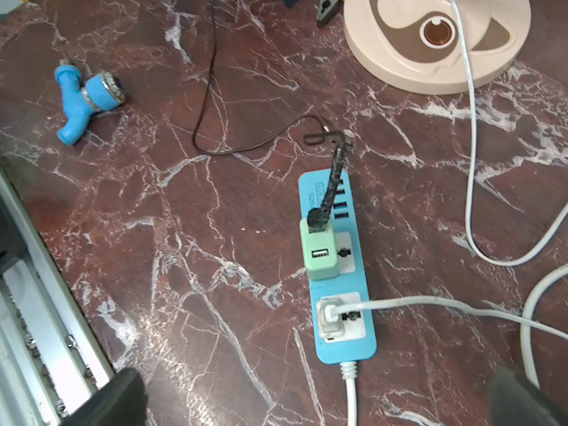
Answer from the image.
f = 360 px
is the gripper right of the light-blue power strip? no
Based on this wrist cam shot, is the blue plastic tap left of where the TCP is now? yes
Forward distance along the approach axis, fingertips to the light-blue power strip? approx. 0.137 m
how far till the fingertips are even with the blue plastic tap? approx. 0.342 m
